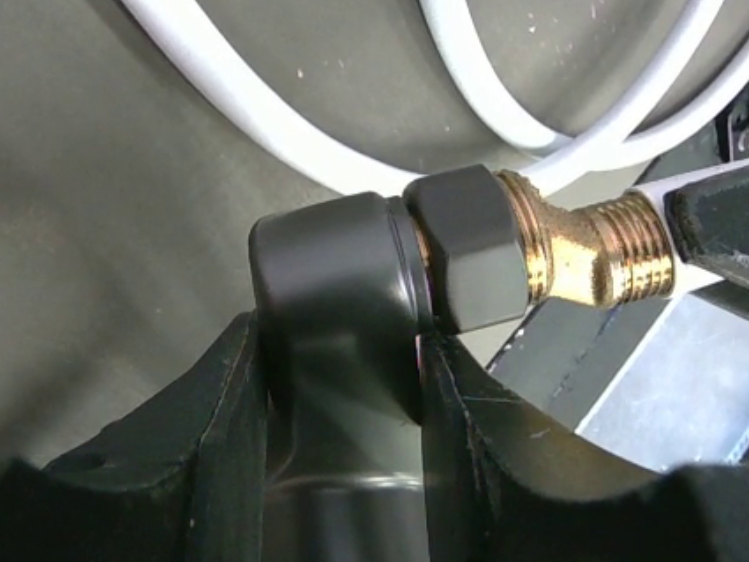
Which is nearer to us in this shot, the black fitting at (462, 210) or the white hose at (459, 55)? the black fitting
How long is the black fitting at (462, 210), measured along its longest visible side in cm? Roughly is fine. 3 centimetres
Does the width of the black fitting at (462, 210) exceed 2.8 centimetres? nope
